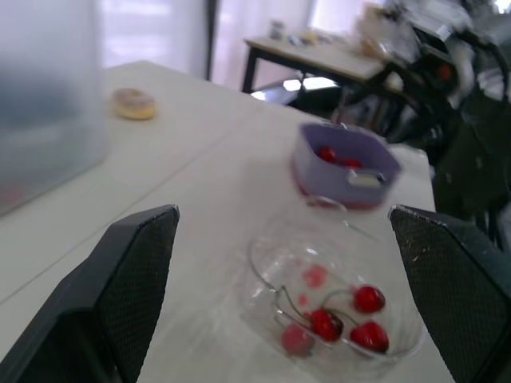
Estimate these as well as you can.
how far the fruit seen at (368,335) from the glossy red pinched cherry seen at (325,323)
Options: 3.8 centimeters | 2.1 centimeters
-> 3.8 centimeters
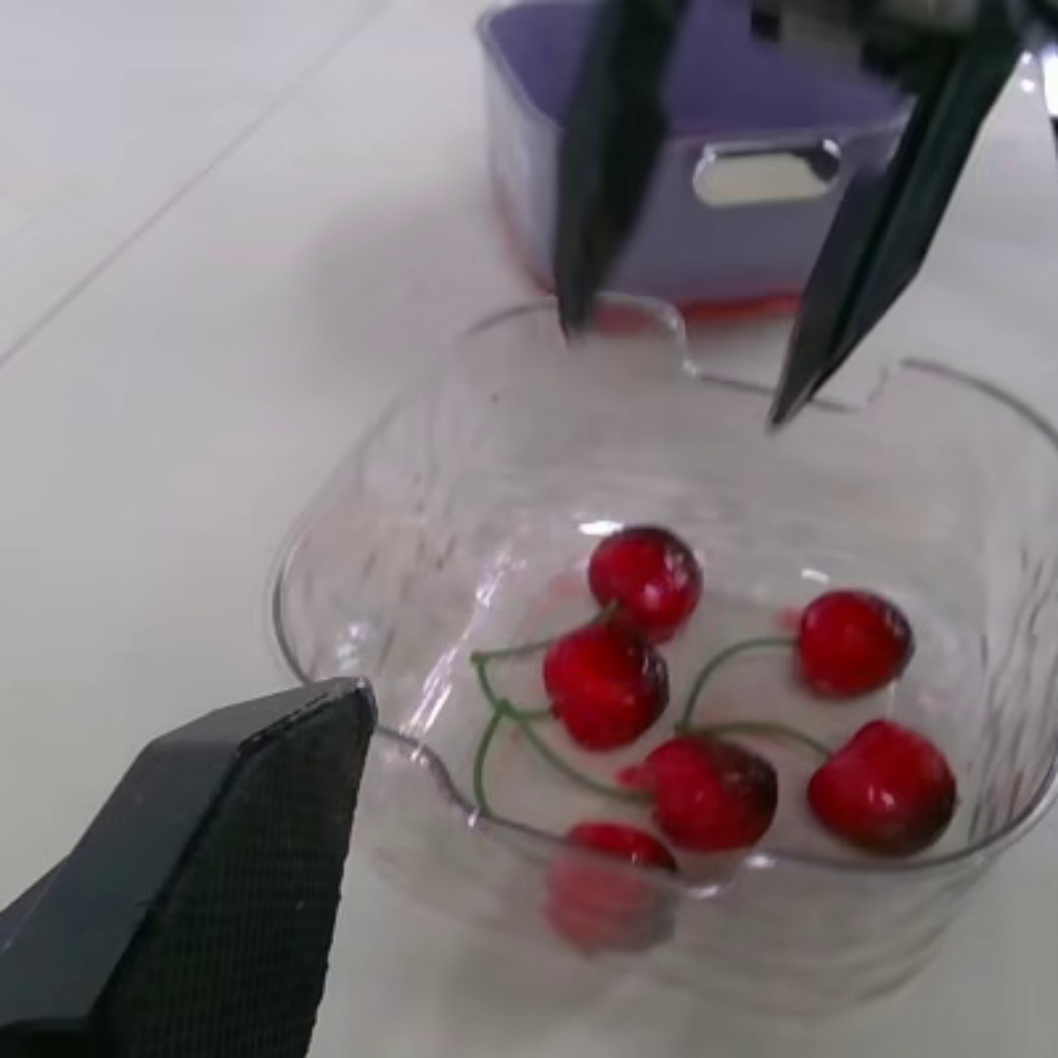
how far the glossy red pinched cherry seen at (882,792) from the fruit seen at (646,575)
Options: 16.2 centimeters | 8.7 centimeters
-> 8.7 centimeters
